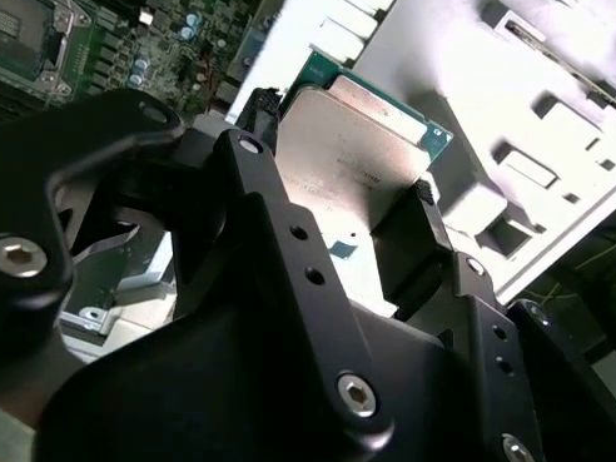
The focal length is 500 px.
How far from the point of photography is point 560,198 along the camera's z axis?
1.493 ft

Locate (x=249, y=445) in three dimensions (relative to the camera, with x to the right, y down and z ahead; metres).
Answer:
(-0.007, 0.028, 0.063)

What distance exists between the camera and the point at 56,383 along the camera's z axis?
0.063m

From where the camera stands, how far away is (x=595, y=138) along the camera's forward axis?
0.399 metres

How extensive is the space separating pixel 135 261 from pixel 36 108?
0.522 feet

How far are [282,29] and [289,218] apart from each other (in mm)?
131

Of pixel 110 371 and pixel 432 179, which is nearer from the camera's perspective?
pixel 110 371

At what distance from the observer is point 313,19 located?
197 mm

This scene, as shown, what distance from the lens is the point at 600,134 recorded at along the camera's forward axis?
396 mm

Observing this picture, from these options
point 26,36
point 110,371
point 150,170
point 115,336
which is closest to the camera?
point 110,371

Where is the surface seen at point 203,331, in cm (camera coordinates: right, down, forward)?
(-1.6, 1.5, 7.4)

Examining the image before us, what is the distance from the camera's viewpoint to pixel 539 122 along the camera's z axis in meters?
0.401

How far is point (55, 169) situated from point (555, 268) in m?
1.676

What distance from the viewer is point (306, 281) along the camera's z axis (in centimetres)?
8.1

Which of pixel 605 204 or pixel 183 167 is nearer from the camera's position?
pixel 183 167

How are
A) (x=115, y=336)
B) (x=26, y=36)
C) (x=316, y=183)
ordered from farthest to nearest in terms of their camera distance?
(x=26, y=36)
(x=115, y=336)
(x=316, y=183)

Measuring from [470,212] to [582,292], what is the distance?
1.531m

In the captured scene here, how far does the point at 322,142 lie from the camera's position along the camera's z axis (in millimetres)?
140

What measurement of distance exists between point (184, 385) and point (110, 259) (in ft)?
1.001

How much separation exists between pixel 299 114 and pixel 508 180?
348 millimetres

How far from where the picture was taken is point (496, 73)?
37.7 centimetres

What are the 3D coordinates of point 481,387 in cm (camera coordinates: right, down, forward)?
(3.0, 2.7, 8.4)

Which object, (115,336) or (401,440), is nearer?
(401,440)
